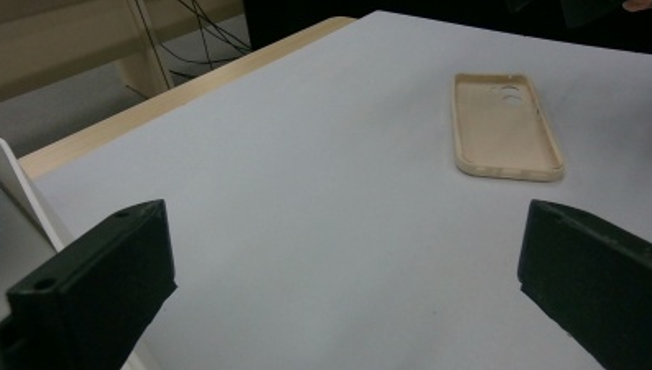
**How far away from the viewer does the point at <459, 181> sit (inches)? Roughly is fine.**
around 12 inches

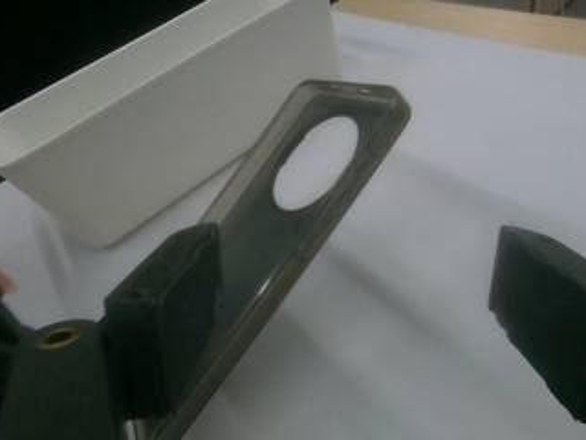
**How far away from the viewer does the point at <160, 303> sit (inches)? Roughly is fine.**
around 3 inches

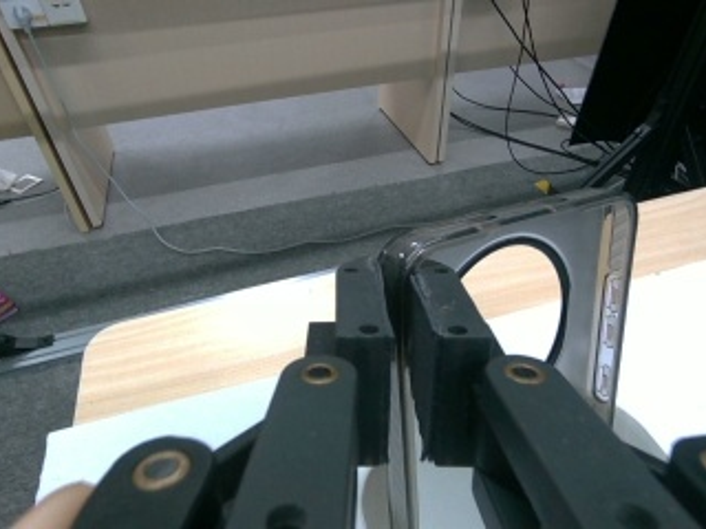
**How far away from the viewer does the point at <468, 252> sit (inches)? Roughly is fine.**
around 5 inches

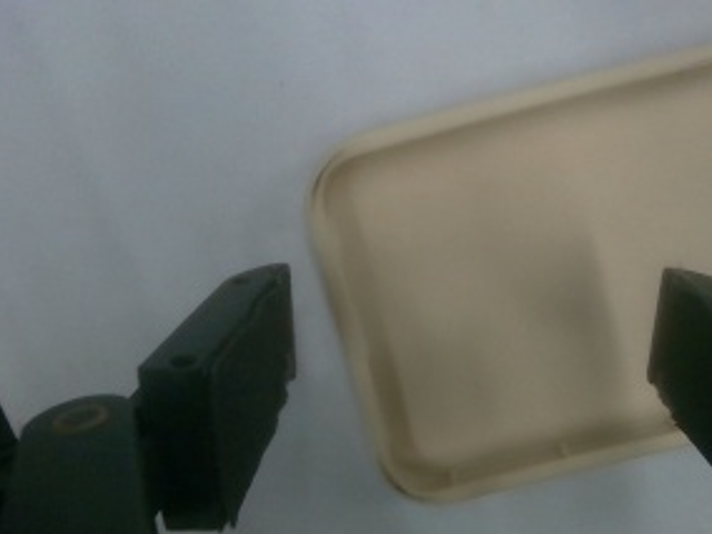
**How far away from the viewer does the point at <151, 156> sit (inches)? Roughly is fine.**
around 5 inches

